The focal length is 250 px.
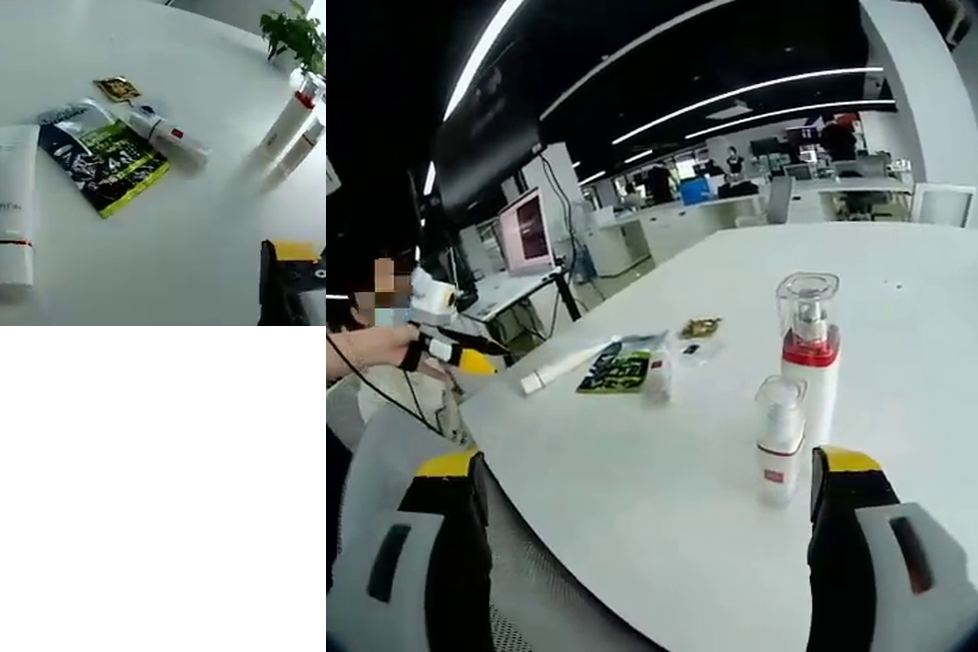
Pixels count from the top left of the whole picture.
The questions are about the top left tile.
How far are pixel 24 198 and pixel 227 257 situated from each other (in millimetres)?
220

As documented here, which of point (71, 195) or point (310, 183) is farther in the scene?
point (310, 183)

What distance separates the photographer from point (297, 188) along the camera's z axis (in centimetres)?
40.7

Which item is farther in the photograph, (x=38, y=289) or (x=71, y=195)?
(x=71, y=195)

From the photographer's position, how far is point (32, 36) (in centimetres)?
41.8

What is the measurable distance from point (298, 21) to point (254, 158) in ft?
2.932

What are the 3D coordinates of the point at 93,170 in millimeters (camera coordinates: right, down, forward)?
(-75, 9, 260)

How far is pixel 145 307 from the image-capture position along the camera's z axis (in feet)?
0.629

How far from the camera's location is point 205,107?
17.98 inches

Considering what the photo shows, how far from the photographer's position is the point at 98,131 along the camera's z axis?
301 mm

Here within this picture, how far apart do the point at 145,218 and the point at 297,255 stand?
0.610 ft

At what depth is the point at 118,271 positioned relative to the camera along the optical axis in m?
0.204

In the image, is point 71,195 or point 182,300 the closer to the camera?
point 182,300

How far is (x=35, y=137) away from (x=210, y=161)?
0.239 m

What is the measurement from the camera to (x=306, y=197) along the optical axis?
15.78 inches

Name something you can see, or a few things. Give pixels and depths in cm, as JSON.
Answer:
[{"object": "white tube", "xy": [9, 221], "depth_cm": 16.1}, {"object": "red label", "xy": [175, 133], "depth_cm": 31.7}, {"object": "small gold packet", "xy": [117, 88], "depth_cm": 38.6}, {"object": "green sachet", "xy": [106, 165], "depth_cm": 27.2}, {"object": "white table", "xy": [85, 65], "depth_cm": 40.6}, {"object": "potted plant", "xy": [297, 37], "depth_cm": 86.7}]

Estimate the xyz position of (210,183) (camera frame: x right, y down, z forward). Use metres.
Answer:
(0.064, 0.028, 0.326)

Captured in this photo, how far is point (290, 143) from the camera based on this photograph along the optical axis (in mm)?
511
